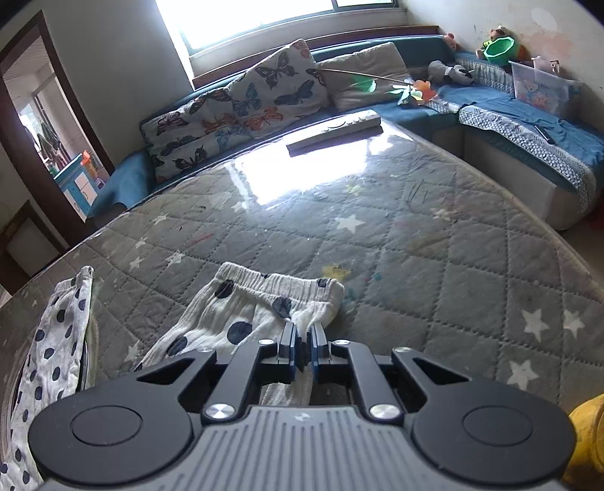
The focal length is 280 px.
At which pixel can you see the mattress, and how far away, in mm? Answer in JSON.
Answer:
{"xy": [377, 226], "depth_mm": 238}

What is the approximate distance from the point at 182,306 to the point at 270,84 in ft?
4.72

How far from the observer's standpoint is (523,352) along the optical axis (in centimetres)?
12.7

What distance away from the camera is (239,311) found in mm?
203

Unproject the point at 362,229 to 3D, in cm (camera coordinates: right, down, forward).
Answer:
(5.2, -3.0, 24.0)

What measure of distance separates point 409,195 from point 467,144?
1355 mm

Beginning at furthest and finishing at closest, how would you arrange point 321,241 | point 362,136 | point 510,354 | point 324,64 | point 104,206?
point 324,64
point 104,206
point 362,136
point 321,241
point 510,354

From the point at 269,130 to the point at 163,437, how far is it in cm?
154.4

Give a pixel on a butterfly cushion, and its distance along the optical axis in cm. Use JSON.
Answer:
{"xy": [241, 110], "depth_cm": 134.2}

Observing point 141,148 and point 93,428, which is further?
point 141,148

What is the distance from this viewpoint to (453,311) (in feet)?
0.54

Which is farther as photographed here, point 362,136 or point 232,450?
point 362,136

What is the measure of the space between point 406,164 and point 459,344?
0.22 metres

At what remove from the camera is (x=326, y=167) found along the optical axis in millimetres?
332

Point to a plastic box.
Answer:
(540, 87)

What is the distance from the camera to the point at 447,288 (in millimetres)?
176

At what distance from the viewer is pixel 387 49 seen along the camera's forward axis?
1.29 m

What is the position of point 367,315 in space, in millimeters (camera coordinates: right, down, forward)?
(43, 34, 182)

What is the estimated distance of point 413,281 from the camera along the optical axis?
189 mm

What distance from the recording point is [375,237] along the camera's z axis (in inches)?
9.06
